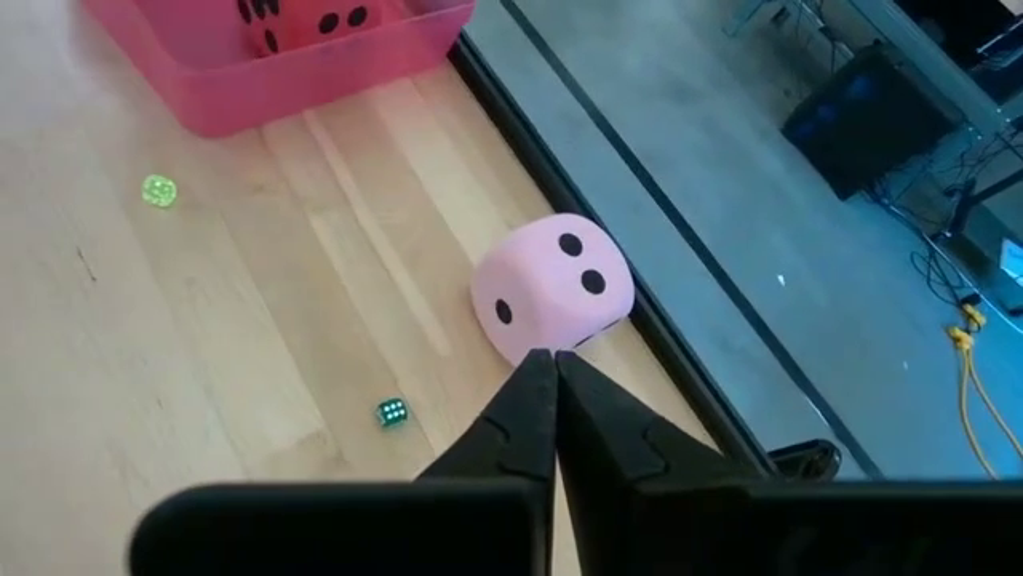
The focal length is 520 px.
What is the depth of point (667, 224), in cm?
178.8
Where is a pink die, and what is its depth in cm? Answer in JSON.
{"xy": [552, 288], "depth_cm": 31.4}
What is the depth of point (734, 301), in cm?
173.6
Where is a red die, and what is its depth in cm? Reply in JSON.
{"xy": [293, 24], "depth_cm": 38.5}
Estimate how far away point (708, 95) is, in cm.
230.8
